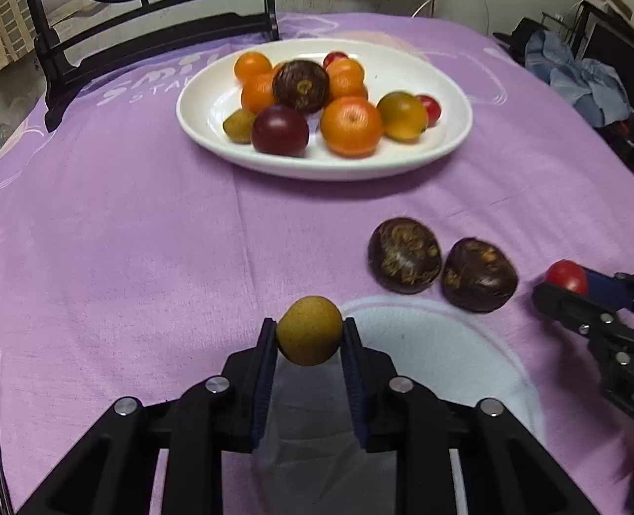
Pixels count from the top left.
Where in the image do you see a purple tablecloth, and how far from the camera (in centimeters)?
column 115, row 235, 17.5 centimeters

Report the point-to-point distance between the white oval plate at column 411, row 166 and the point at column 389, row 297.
8.0 centimeters

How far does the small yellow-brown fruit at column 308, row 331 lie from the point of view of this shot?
10.6 centimeters

